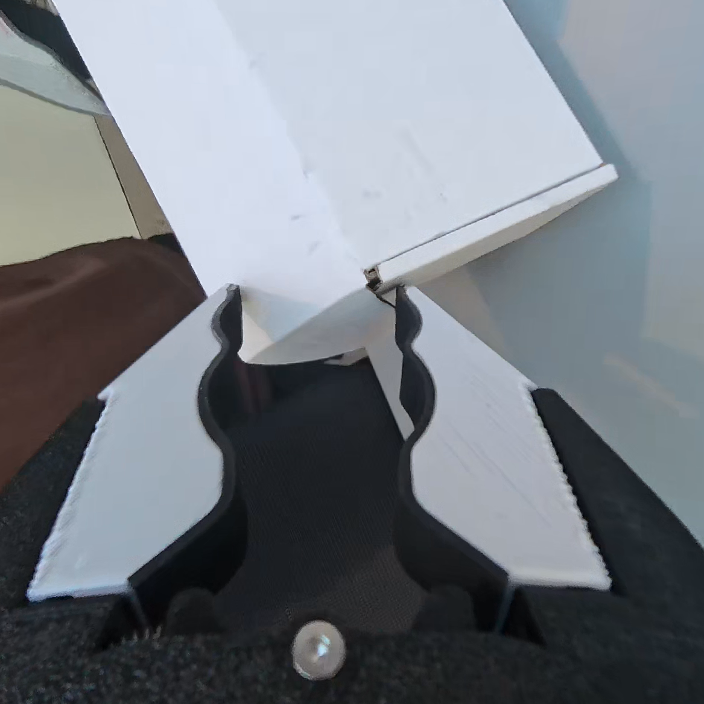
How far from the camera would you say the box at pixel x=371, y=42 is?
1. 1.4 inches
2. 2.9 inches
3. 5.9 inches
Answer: 3.
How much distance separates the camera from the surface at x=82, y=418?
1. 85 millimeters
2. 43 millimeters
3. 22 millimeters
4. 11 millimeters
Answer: 1.
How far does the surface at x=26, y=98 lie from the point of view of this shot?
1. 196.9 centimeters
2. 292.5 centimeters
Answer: 1.
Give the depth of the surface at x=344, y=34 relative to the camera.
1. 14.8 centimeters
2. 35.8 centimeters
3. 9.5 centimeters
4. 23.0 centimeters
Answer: 1.
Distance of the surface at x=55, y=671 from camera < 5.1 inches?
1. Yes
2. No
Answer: 1.
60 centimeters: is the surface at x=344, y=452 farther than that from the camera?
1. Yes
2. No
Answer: 2.
